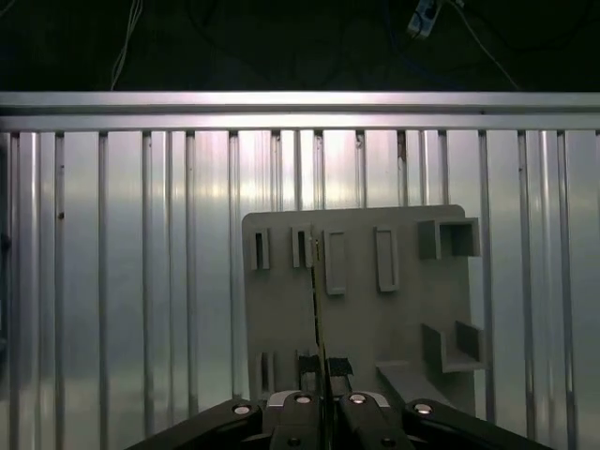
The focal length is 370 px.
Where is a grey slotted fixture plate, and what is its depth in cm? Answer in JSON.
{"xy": [392, 271], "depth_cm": 32.8}
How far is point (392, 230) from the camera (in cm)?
32.9
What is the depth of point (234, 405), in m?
0.108
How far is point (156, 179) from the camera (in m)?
0.341
